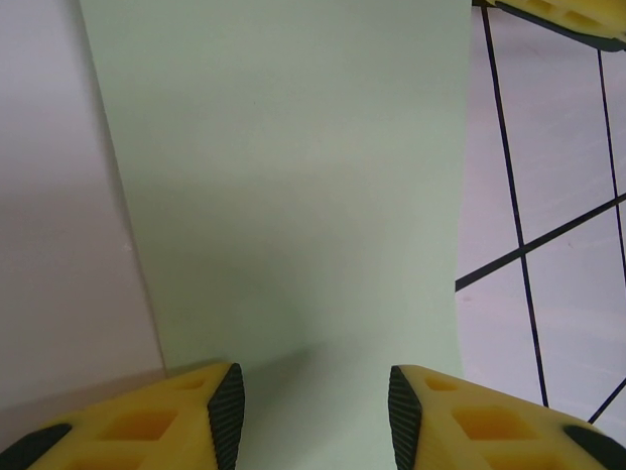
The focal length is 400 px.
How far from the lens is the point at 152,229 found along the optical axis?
8.6 centimetres

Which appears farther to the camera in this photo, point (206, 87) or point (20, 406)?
point (206, 87)

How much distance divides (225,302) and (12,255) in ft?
0.141

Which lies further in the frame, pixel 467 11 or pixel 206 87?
pixel 467 11

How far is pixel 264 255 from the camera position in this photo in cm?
10.1

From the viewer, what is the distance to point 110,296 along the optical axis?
0.081 metres

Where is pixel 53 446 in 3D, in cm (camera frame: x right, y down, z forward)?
(-3.8, 3.1, 5.8)

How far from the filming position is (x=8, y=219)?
0.237 ft

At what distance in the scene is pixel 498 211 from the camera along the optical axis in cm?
15.7

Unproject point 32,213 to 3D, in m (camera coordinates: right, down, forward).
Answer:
(-0.053, -0.004, 0.074)

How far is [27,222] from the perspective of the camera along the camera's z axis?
0.074 meters

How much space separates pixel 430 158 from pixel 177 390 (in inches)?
4.14

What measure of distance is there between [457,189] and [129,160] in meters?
0.108

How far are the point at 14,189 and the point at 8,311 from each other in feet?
0.074

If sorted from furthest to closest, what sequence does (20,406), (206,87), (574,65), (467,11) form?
(574,65) > (467,11) > (206,87) > (20,406)

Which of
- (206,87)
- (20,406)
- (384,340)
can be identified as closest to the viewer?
(20,406)

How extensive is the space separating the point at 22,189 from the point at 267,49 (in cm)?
6.4

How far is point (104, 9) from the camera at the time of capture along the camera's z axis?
81mm

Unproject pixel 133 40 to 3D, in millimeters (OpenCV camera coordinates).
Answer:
(-38, -41, 84)

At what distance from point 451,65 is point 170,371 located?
133 millimetres

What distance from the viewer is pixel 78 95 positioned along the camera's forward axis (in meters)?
0.079

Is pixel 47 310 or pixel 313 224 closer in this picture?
pixel 47 310

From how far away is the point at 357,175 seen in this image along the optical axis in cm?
11.8
